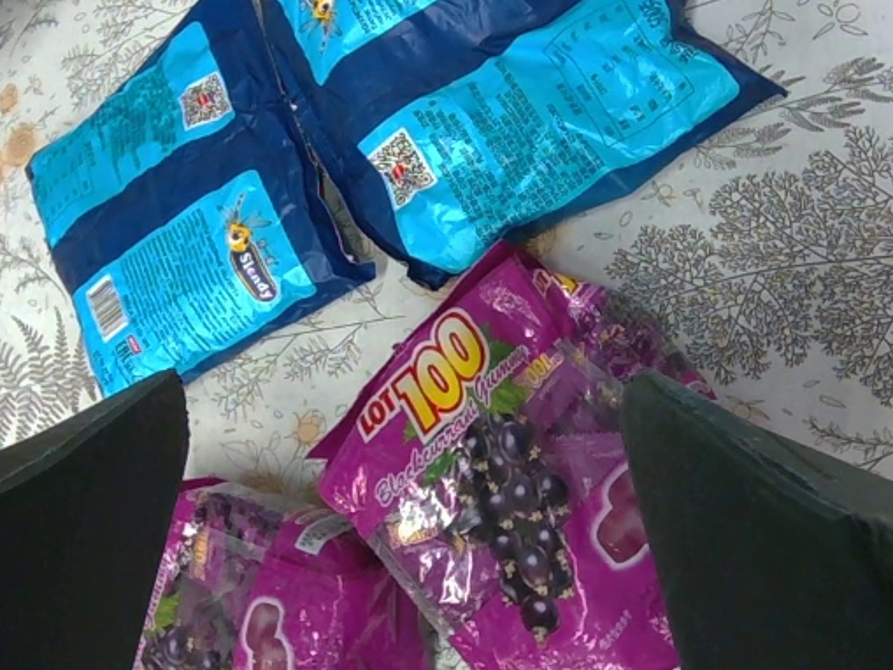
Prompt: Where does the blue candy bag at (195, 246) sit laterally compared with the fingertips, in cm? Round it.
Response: Left: 11 cm

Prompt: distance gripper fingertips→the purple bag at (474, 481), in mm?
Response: 156 mm

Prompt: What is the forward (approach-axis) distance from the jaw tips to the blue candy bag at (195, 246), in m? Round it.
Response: 0.19 m

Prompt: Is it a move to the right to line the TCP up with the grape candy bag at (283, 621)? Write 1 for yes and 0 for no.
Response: 0

